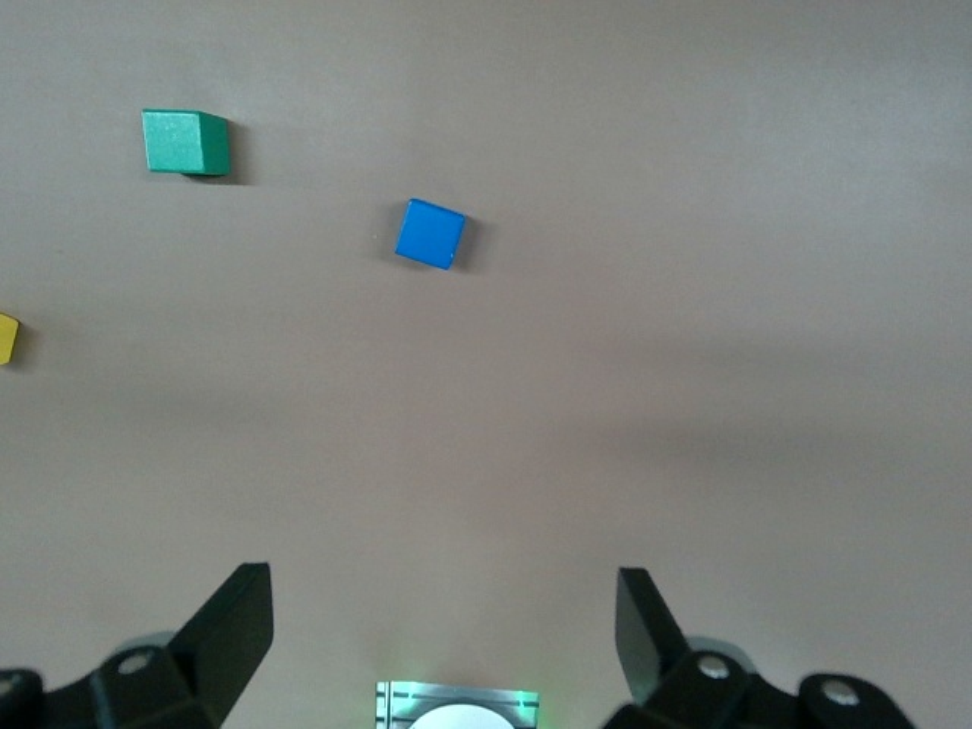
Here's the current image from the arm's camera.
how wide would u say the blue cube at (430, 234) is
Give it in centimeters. 5.0
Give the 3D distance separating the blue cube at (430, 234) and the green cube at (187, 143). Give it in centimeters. 21.4
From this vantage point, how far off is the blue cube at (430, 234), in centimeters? 50.9
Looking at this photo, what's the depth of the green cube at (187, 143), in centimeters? 48.5
